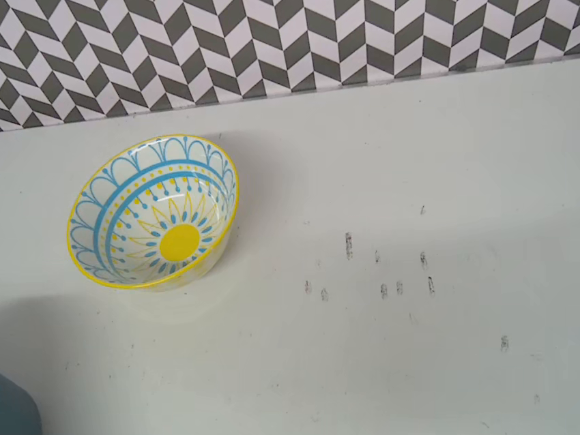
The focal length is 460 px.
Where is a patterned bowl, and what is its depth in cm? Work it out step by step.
Location: (154, 214)
Endpoints: (152, 138), (152, 286)
Apparent span = 286 - 138 = 148 px
Physical span ≈ 10.6 cm
Distance = focal length · physical span / apparent span = 460 · 10.6 / 148 = 32.9 cm
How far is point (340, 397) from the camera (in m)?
0.272
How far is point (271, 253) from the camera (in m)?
0.338
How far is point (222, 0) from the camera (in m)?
0.386
